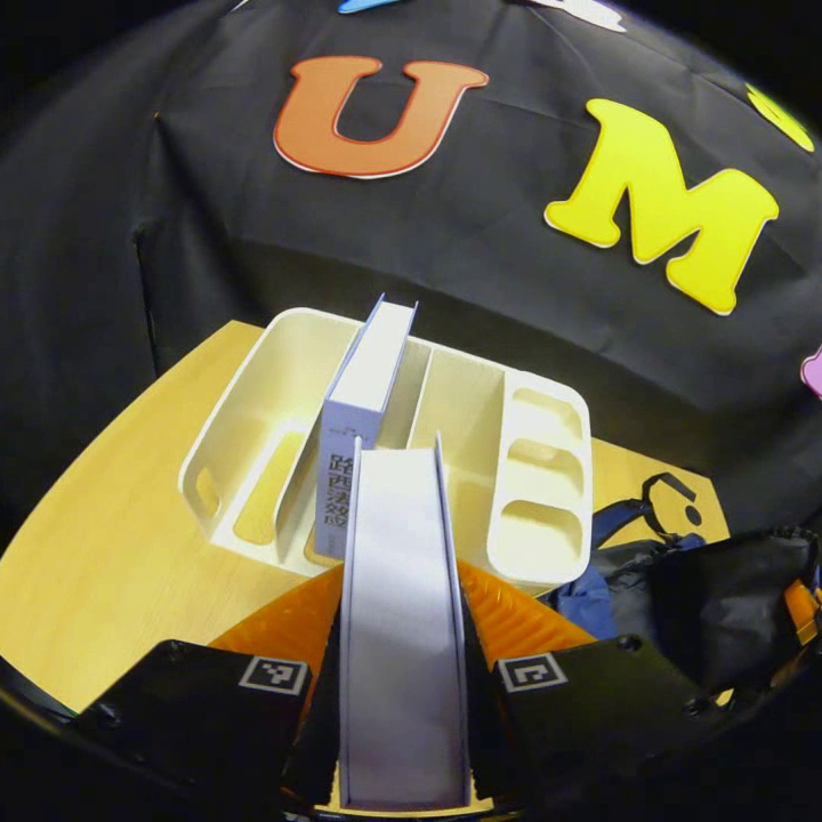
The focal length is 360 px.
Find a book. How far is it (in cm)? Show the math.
Pixel: (359, 392)
Edges: (320, 415), (378, 432)
Apparent size = √((378 - 320)² + (432 - 415)²) = 60 px
Physical size ≈ 3.2 cm
Distance from the camera = focal length · physical size / apparent size = 360 · 3.2 / 60 = 19.2 cm
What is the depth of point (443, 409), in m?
0.393
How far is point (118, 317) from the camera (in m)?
0.539
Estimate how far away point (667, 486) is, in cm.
55.8
